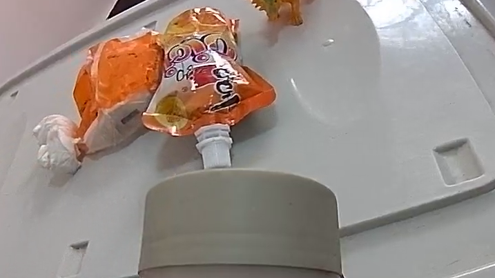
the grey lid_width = 2.0cm
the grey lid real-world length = 4.5cm
